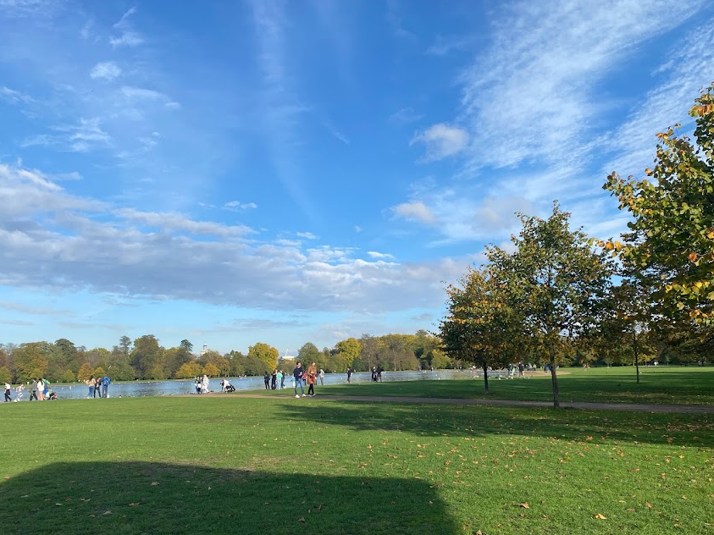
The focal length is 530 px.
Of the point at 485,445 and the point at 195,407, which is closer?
the point at 485,445

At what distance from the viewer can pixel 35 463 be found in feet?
35.7

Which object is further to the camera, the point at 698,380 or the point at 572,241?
the point at 698,380

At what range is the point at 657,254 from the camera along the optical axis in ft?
36.5

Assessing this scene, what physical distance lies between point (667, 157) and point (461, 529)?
10127mm

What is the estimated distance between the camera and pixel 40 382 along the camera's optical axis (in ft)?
137

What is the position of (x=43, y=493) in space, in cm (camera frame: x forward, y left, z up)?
(824, 487, -352)

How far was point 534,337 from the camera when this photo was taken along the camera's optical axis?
20456 mm

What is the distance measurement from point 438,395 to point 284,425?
605 inches

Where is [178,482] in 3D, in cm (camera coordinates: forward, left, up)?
(868, 294, -356)

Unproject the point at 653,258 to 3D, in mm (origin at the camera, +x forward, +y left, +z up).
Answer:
(11358, -6498, 187)

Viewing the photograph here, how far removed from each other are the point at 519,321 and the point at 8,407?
29.0 m

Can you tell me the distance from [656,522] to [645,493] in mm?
1467

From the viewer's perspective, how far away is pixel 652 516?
623 cm

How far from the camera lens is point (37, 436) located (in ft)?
51.5

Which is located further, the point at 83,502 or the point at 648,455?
the point at 648,455

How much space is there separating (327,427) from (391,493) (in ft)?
28.3

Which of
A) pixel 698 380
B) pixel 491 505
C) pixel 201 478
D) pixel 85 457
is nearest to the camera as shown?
pixel 491 505

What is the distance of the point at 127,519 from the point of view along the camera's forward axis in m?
6.66

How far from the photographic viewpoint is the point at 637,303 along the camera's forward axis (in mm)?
19454

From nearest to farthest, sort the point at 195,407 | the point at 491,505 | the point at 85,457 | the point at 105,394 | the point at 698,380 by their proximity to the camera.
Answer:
the point at 491,505, the point at 85,457, the point at 195,407, the point at 698,380, the point at 105,394

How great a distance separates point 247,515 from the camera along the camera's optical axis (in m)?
6.66

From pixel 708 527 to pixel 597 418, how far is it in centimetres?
1199
